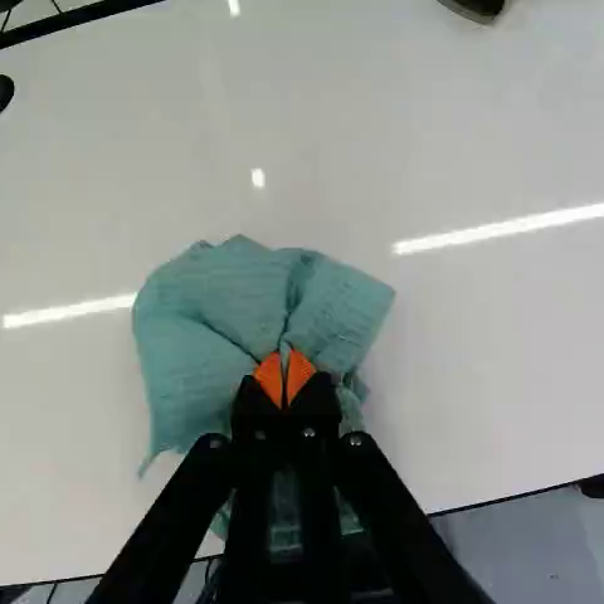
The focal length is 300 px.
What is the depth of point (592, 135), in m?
0.25
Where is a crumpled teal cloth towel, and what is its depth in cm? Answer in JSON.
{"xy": [200, 308], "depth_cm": 18.4}
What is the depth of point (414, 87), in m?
0.28
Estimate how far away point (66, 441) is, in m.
0.21
